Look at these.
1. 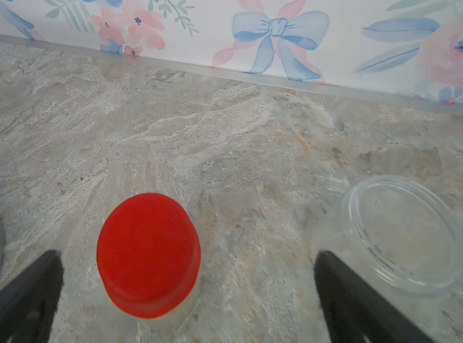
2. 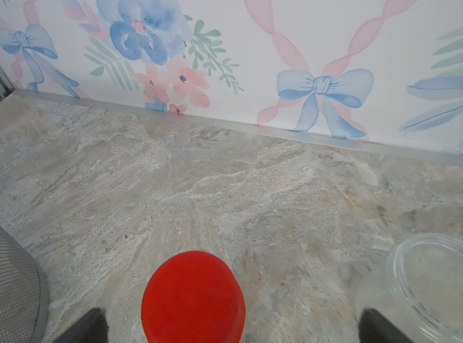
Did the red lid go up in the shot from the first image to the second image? no
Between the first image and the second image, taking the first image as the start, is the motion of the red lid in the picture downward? yes
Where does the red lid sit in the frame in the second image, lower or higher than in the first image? lower
